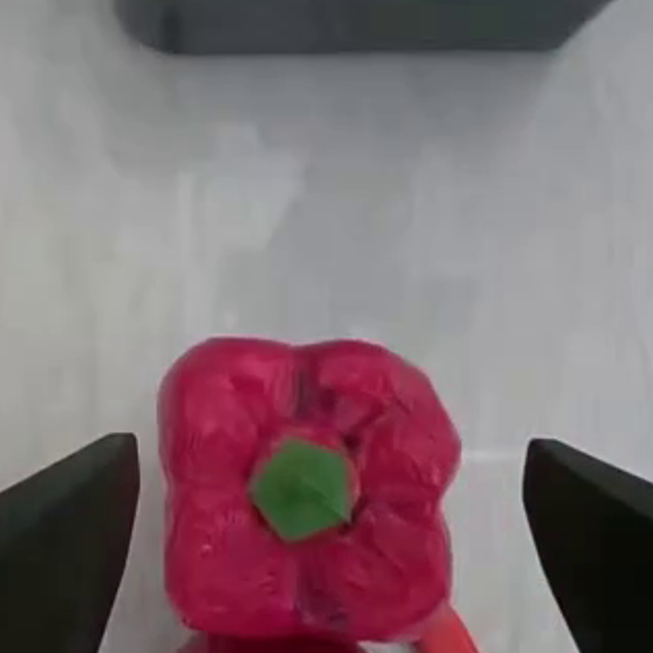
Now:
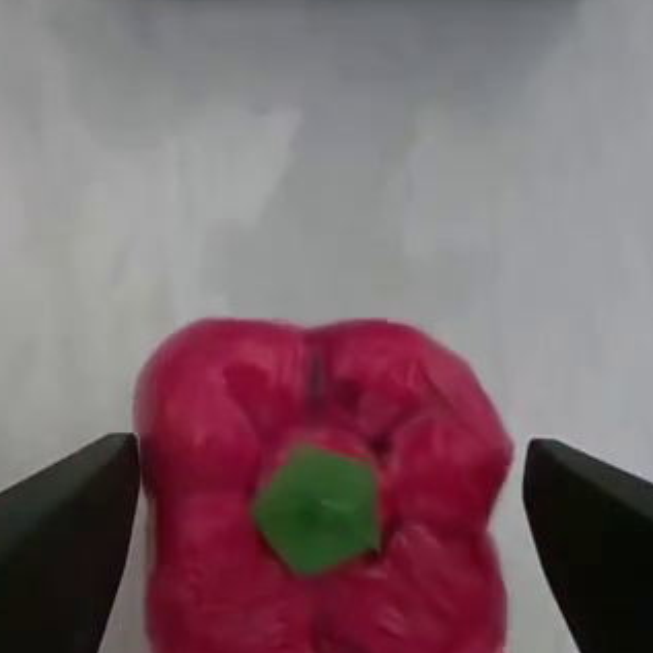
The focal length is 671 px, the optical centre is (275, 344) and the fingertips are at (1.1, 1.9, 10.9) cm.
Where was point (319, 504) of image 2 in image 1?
[302, 485]
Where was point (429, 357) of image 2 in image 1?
[394, 371]
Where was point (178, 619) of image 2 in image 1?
[190, 573]
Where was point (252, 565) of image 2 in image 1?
[248, 531]
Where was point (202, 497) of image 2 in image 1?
[209, 478]
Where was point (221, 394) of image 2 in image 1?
[227, 397]
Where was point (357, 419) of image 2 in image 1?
[334, 419]
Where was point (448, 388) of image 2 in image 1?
[407, 396]
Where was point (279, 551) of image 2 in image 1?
[270, 521]
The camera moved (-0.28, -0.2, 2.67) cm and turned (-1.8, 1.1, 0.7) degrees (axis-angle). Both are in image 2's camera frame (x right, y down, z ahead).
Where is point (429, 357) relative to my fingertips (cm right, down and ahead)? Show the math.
In image 1: (394, 371)
Lens distortion: small
Without the rotation = (394, 371) rotated by (1.8, -1.1, -0.7) degrees = (381, 348)
Shift in x = 381 - 429 = -48 px
Pixels from centre = 381 - 275 = 106 px
Depth = (focal length * move right - pixels from centre * move ahead) / shift = (671 * (-0.28) - 106 * 2.67) / (-48) = (-187.88 - 283.02) / (-48) = -470.9 / (-48) = 9.8 cm
Right of the camera = (x - centre x) * depth / focal length = (429 - 275) * 9.8 / 671 = 2.2 cm
Down from the camera = (y - centre y) * depth / focal length = (357 - 344) * 9.8 / 671 = 0.2 cm
Offset = (right, down, depth) - fingertips = (2.2, 0.2, 9.8) - (1.1, 1.9, 10.9) = (1.1, -1.7, -1.1) cm
Would the fingertips close on that exact spot? no
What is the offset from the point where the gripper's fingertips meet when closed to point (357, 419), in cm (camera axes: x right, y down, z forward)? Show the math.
In image 1: (334, 419)
Lens distortion: small
Without the rotation = (334, 419) rotated by (1.8, -1.1, -0.7) degrees = (322, 397)
Shift in x = 322 - 357 = -35 px
Pixels from centre = 322 - 275 = 47 px
Depth = (focal length * move right - pixels from centre * move ahead) / shift = (671 * (-0.28) - 47 * 2.67) / (-35) = (-187.88 - 125.49) / (-35) = -313.37 / (-35) = 9.0 cm
Right of the camera = (x - centre x) * depth / focal length = (357 - 275) * 9.0 / 671 = 1.1 cm
Down from the camera = (y - centre y) * depth / focal length = (419 - 344) * 9.0 / 671 = 1.0 cm
Offset = (right, down, depth) - fingertips = (1.1, 1.0, 9.0) - (1.1, 1.9, 10.9) = (0.0, -0.9, -1.9) cm
Would the fingertips close on that exact spot? maybe
